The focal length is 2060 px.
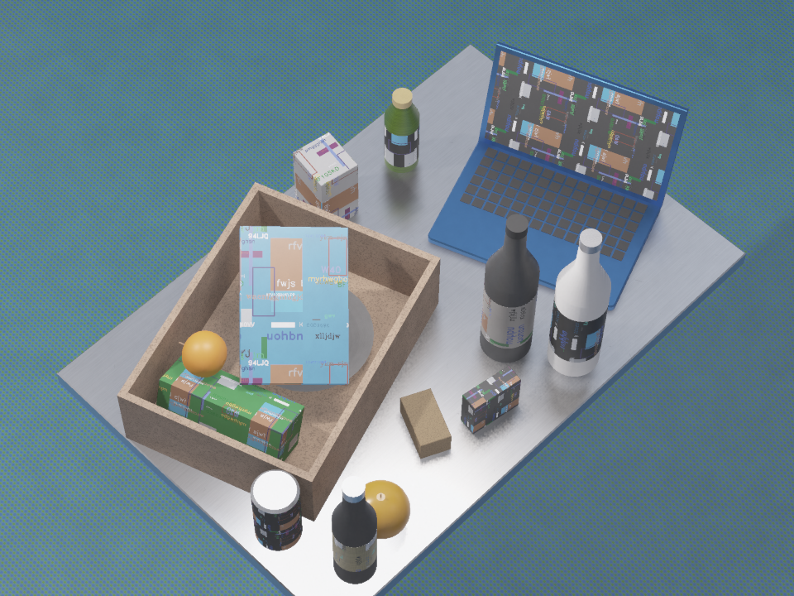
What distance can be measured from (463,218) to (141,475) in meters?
1.02

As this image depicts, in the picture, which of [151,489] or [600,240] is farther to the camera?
[151,489]

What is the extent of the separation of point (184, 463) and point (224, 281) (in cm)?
29.0

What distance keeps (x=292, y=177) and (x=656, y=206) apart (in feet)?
4.03

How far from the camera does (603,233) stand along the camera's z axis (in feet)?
10.15

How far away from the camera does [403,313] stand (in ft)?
9.47

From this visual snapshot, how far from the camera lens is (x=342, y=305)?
9.482ft

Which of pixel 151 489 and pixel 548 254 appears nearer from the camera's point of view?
pixel 548 254

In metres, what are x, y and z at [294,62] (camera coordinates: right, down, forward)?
(-0.216, -0.497, 4.345)

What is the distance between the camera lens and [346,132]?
13.935ft

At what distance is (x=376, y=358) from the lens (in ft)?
9.34

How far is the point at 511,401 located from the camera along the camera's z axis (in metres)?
2.92

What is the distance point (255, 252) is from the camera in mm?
2885

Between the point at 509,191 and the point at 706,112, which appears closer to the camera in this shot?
the point at 509,191

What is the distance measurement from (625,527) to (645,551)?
0.192 feet

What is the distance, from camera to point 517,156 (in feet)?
10.40

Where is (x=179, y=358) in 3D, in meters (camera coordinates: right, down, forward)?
(-0.306, 0.085, 2.899)
